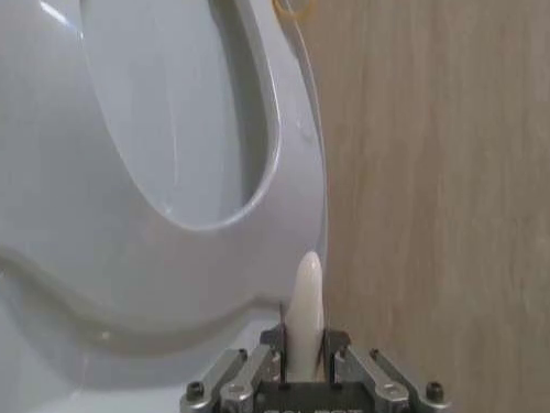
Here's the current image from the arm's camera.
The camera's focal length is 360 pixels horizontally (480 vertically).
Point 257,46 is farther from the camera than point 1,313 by 201 millimeters.
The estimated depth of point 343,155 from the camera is 805 millimeters.
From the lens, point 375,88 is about 787 millimeters away.
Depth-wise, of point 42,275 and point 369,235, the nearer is point 42,275.
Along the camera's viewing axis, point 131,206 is 266 millimeters out.
